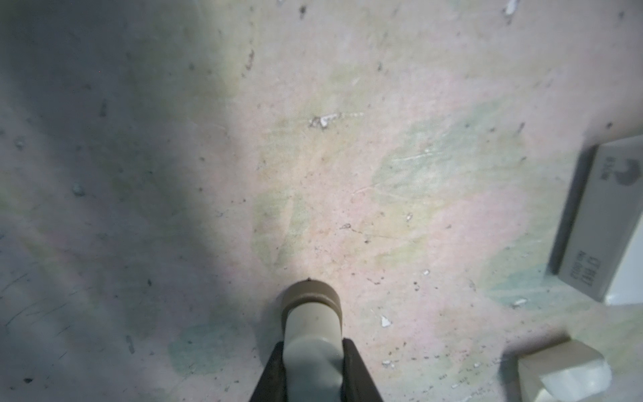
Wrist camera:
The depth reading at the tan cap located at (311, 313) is 3.3in.
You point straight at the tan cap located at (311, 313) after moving 0.0in to the right and 0.8in up.
